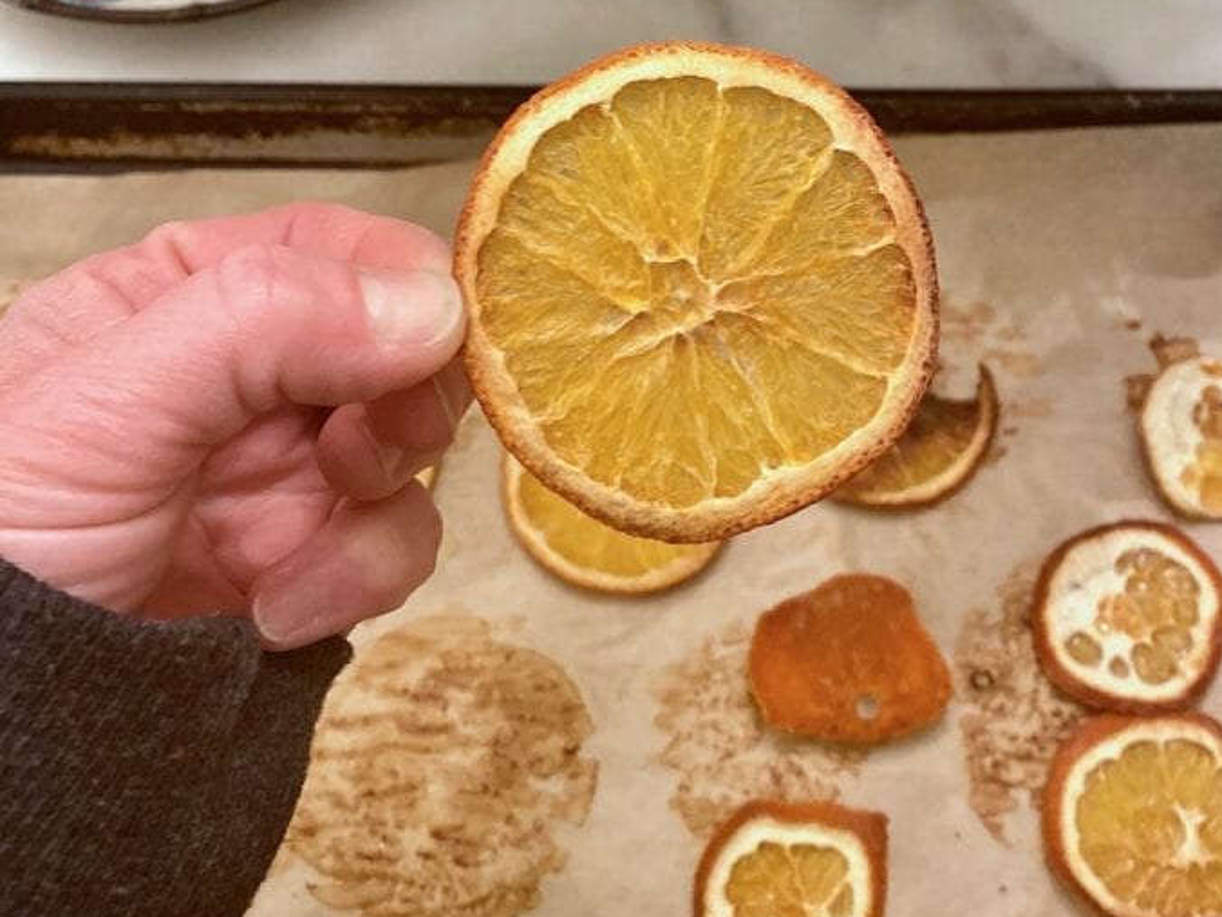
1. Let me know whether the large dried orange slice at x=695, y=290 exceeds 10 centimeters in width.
No
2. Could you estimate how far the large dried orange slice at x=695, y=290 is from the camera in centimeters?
31.6 centimeters
